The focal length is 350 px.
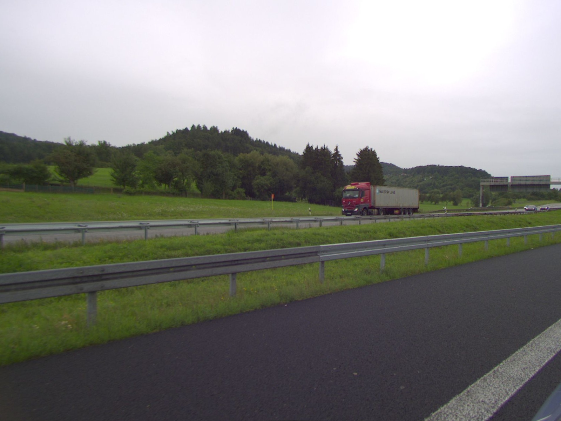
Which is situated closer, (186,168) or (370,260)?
(370,260)

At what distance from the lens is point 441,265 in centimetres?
906

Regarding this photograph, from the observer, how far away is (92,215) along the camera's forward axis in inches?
1146

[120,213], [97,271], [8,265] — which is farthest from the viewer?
[120,213]

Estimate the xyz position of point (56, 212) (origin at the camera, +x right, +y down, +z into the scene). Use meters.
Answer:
(-17.33, 0.17, 27.89)

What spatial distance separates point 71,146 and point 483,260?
52260 mm

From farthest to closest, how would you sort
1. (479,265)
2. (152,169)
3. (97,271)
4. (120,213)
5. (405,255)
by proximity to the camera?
(152,169) > (120,213) > (405,255) > (479,265) > (97,271)

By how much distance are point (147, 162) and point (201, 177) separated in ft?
38.8

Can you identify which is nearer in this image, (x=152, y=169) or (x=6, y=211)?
(x=6, y=211)

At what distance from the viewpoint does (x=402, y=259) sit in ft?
32.0

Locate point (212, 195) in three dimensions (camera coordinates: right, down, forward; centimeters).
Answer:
(-1393, -292, 7262)

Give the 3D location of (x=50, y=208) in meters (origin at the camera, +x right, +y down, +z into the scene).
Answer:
(-18.03, -0.12, 28.21)

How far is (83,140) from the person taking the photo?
164 feet

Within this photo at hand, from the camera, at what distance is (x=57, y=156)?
142ft

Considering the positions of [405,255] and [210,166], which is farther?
[210,166]

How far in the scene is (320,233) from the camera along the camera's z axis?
38.1 feet

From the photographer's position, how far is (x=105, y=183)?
5982 cm

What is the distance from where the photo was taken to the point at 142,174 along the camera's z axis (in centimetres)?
5953

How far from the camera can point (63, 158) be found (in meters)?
43.9

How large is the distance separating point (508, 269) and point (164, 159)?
63908 millimetres

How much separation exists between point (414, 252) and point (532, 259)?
10.6ft

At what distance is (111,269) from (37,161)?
4621 centimetres

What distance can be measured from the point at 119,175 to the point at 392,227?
169ft
